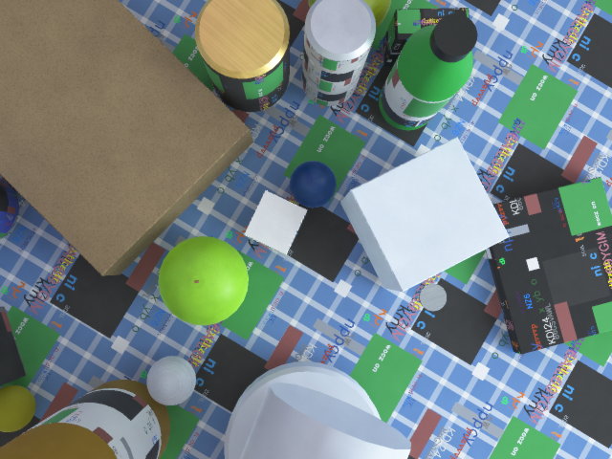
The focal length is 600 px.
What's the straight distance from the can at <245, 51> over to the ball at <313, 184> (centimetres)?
12.8
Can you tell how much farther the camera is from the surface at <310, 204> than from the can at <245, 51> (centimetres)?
7.4
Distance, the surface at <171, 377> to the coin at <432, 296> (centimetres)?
24.8
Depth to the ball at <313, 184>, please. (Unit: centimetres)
52.8
